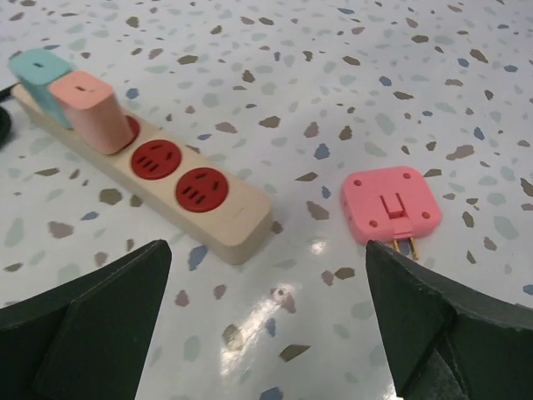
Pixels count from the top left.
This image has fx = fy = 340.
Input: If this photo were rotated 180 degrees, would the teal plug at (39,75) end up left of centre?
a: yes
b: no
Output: b
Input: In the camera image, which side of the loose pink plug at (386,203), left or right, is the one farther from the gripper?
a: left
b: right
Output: b
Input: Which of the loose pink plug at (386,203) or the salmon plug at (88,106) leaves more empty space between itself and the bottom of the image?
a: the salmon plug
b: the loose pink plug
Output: a
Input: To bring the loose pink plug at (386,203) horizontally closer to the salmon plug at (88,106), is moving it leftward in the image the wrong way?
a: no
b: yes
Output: a
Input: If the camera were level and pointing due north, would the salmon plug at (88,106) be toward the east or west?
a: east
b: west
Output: b
